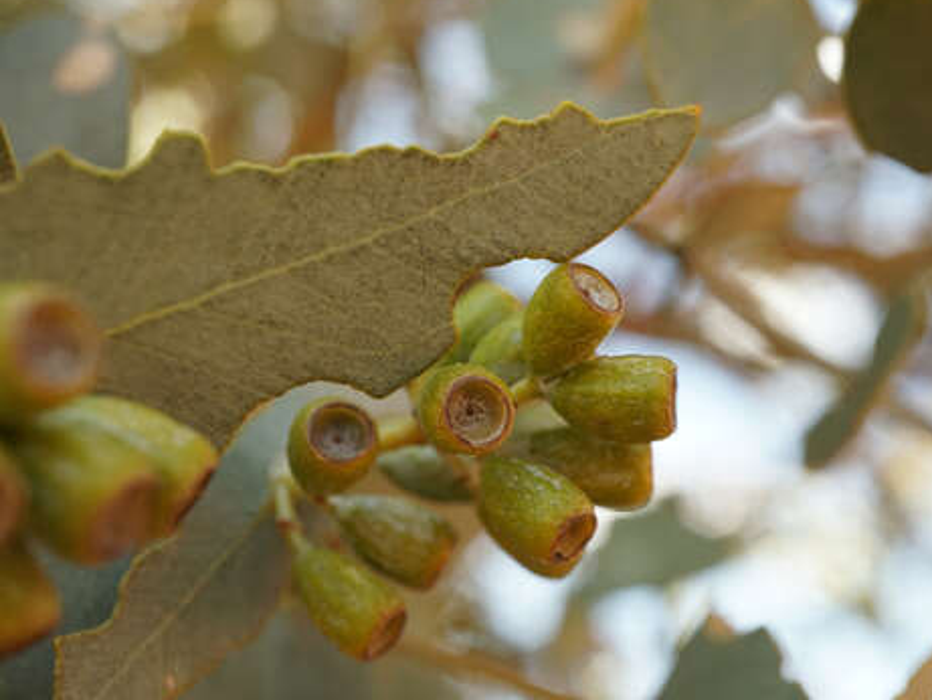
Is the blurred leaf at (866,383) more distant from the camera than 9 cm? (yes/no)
Yes
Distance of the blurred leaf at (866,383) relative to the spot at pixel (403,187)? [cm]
That's roughly 10.6 cm.
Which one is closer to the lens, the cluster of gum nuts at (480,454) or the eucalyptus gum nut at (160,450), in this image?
I'd say the eucalyptus gum nut.
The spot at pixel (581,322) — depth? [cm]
15.2 cm, roughly.
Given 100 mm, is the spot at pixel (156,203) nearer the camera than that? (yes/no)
No
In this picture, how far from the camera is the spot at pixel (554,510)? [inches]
It's about 6.0 in away.
